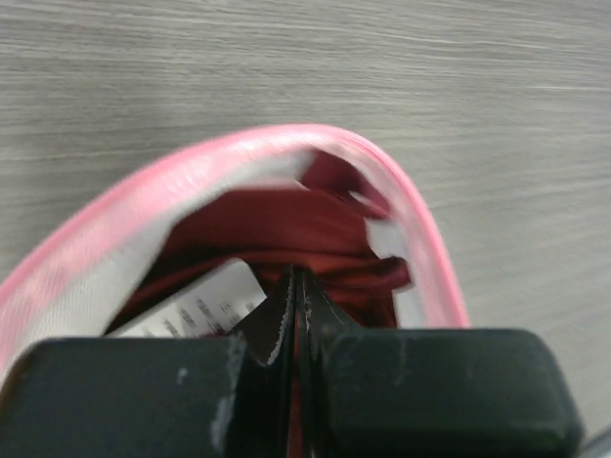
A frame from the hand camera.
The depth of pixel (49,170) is 18.4cm.
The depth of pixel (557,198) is 35.0cm.
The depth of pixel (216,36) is 20.9cm.
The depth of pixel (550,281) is 36.0cm.
